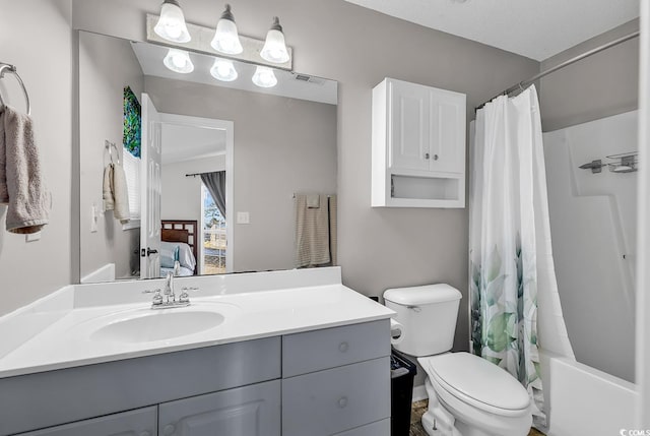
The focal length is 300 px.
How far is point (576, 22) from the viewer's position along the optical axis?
1951 millimetres

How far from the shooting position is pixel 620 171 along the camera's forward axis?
185 centimetres

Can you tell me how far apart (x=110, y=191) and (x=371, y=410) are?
4.85ft

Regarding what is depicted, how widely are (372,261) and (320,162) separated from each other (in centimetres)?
67

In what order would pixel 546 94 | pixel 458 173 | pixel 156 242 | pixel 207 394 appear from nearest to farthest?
pixel 207 394 < pixel 156 242 < pixel 458 173 < pixel 546 94

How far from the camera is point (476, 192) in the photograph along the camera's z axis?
2.02m

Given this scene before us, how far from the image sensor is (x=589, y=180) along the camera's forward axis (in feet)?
6.61

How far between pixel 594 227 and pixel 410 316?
1.38 meters

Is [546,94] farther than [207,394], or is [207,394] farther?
[546,94]

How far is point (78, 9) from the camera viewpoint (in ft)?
4.20

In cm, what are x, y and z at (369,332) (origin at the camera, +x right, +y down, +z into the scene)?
(18, 47, 124)

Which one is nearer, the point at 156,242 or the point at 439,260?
the point at 156,242

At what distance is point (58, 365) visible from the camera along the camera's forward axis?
0.83 meters

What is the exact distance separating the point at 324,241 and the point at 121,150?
1.09m

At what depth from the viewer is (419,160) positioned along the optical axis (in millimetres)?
1762

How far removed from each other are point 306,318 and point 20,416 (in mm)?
849

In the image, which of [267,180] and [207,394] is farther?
[267,180]

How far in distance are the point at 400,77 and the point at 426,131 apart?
0.42 m

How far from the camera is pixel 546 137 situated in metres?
2.21

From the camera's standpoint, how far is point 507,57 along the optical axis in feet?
7.45

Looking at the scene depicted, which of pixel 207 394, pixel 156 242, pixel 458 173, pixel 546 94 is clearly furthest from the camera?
pixel 546 94

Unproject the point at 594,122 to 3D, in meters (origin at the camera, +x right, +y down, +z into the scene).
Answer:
(1.77, -0.62, 1.99)

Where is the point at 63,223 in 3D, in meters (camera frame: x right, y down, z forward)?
(-1.04, 0.02, 1.20)
